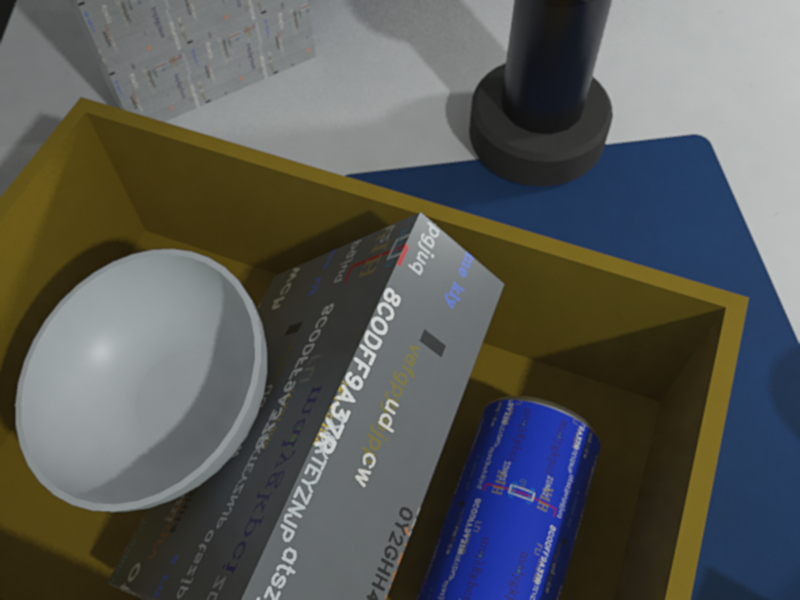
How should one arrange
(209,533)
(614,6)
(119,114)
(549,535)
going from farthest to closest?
(614,6) > (119,114) > (549,535) > (209,533)

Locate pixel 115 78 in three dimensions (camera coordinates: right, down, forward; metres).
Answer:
(-0.200, -0.155, 0.554)

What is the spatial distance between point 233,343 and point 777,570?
12.62 inches

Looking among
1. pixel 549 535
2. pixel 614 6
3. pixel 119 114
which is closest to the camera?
pixel 549 535

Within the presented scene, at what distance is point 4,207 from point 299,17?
0.920 feet

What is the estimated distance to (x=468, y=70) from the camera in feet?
2.07

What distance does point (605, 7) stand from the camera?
46.8cm

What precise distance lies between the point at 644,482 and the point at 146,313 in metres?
0.29

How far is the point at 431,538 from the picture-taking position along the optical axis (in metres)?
0.44

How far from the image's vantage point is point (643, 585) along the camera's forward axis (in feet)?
1.19

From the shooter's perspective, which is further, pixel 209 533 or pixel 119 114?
pixel 119 114

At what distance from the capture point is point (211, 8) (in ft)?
1.81

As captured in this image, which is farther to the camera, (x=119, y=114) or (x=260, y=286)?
(x=260, y=286)

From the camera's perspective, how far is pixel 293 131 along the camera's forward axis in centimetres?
60.1

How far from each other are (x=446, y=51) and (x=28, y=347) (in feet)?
1.27

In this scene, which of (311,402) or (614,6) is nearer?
(311,402)

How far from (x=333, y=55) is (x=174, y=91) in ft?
0.43

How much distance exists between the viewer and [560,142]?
54.5cm

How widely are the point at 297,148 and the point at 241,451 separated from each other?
0.29 metres

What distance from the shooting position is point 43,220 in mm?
445

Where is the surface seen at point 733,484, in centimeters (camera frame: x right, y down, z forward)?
(19.4, 10.7, 45.9)

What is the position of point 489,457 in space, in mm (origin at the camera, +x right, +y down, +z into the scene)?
(46, 81, 406)

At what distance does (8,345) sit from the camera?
17.72 inches
